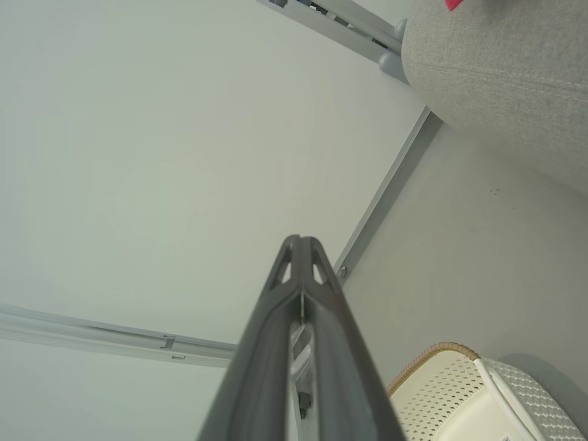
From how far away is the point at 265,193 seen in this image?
0.747m

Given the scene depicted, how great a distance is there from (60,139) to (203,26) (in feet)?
1.260

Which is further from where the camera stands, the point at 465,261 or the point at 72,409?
the point at 72,409

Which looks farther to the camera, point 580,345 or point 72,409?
point 72,409

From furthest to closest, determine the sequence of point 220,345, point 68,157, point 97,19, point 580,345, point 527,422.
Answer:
point 220,345 > point 68,157 > point 97,19 > point 580,345 > point 527,422

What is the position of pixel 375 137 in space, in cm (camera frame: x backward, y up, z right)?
(-70.7, 19.6, 19.4)

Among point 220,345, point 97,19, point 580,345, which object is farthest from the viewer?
point 220,345

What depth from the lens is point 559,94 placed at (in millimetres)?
179

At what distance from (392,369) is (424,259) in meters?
0.256

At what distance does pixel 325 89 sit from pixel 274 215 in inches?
12.75

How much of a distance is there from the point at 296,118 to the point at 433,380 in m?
0.553

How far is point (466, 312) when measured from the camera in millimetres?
533

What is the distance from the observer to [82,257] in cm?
76.7

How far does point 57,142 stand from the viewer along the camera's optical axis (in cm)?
61.8

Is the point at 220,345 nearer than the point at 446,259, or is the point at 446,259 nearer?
the point at 446,259

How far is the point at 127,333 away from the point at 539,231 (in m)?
1.031

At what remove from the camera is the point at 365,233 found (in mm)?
855

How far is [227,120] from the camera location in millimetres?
651

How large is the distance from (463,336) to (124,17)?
844 mm

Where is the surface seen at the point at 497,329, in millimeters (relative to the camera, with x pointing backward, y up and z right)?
(-473, -175, 327)

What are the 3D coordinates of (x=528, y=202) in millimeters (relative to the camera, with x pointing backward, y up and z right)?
(-485, 30, 388)

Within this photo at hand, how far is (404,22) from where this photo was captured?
23.29 inches

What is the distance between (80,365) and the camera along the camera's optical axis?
72.0 centimetres
